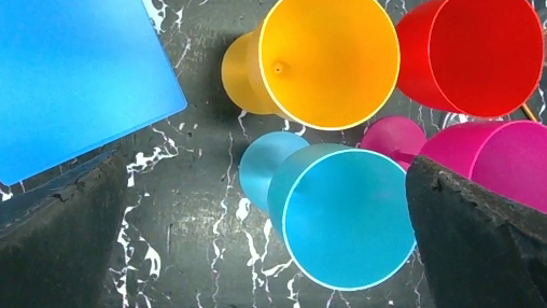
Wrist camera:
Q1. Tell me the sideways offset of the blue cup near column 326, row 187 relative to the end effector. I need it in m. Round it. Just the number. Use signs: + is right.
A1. 0.04

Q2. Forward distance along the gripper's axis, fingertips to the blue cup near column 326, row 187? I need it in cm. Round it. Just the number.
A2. 9

